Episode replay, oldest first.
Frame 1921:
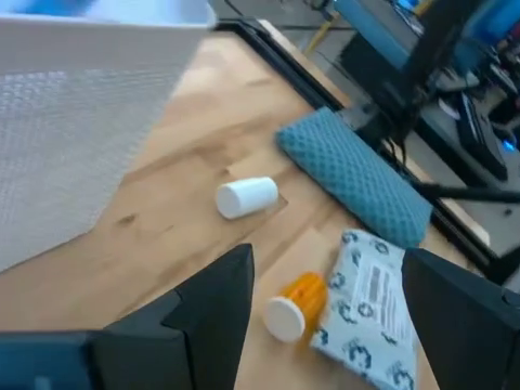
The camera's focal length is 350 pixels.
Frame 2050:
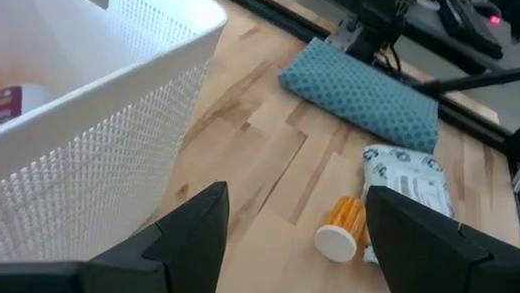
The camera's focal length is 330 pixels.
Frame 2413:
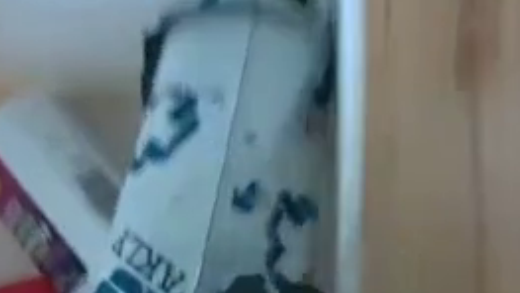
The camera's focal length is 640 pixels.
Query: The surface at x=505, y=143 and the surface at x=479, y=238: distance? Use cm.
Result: 5.1
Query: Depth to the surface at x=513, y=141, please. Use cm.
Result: 33.9
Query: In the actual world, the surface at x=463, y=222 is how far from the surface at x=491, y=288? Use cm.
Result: 3.5
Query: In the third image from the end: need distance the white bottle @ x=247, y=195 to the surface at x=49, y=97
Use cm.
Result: 26.6
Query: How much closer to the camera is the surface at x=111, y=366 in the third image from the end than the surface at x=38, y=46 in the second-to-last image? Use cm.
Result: 28.1
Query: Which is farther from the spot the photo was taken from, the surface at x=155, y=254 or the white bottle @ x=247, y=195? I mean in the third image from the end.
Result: white bottle @ x=247, y=195
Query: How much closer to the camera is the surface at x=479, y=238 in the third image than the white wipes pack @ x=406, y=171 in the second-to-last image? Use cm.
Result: 13.3
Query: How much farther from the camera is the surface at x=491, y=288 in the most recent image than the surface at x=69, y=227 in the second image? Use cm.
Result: 14.1
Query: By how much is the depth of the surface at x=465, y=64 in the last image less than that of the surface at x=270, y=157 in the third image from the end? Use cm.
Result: 17.6
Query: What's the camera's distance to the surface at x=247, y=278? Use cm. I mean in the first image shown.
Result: 9.5
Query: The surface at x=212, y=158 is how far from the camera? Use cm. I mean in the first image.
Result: 46.2
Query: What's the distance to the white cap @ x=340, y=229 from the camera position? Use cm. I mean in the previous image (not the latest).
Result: 35.1
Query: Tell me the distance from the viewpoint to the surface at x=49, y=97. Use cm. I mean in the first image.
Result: 15.7
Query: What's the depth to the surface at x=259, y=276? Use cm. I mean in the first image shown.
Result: 38.9
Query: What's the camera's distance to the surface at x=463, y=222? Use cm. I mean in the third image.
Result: 33.2
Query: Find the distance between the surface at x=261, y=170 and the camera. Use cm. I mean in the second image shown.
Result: 42.4
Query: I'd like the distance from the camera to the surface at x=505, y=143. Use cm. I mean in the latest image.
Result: 33.9
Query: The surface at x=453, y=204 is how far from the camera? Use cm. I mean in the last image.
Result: 33.4
